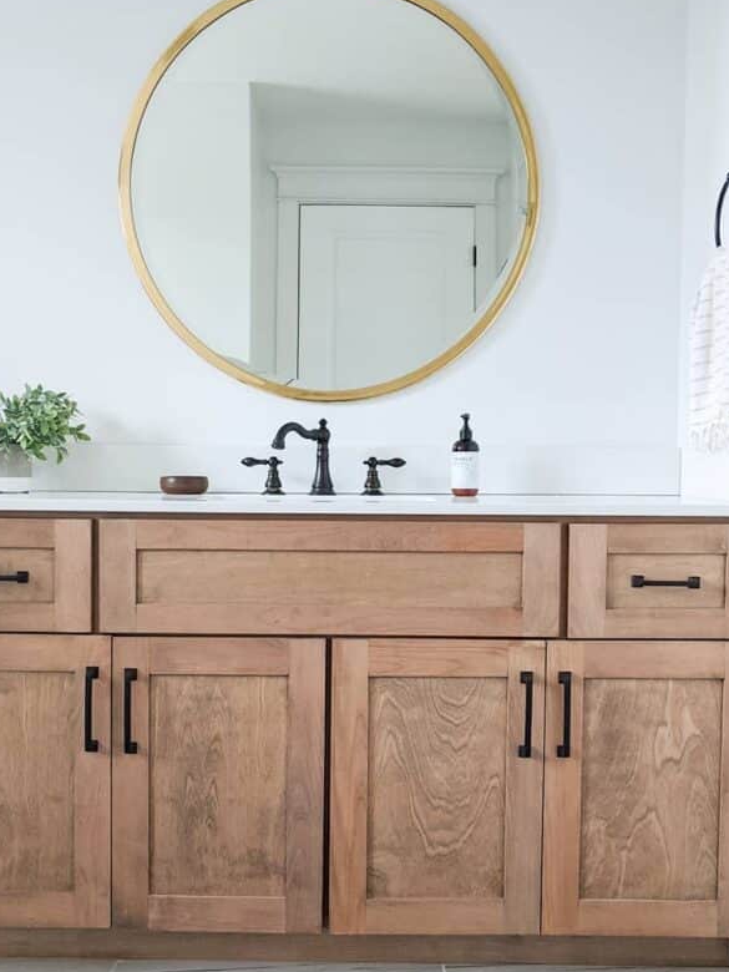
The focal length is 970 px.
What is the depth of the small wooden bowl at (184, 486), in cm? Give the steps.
Endpoints: (159, 485), (208, 485)
True span ≈ 10.4 cm
Span in pixels = 208 − 159 = 49 px
Depth = focal length × true span ÷ span in pixels = 970 × 10.4 ÷ 49 = 205.9 cm
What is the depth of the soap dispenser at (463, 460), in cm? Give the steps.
Endpoints: (465, 413), (465, 497)
True span ≈ 18.3 cm
Span in pixels = 497 − 413 = 84 px
Depth = focal length × true span ÷ span in pixels = 970 × 18.3 ÷ 84 = 211.3 cm
